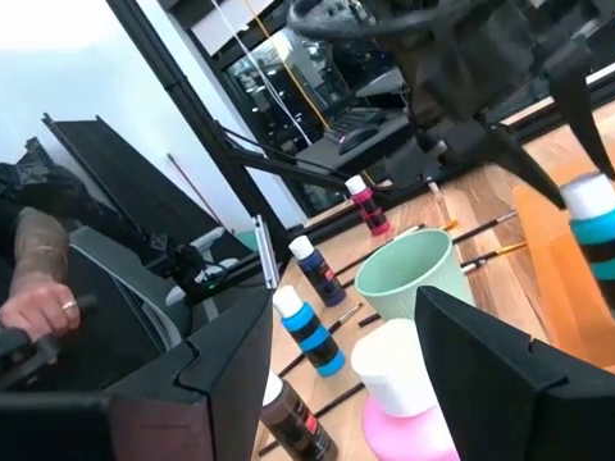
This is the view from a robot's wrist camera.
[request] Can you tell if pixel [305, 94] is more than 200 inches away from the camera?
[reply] no
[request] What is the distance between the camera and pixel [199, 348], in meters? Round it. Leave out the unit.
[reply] 0.07
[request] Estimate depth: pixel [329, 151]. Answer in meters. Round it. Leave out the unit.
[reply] 1.26
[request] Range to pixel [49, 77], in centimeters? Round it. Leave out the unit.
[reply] 302
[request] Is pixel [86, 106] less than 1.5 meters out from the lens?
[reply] no
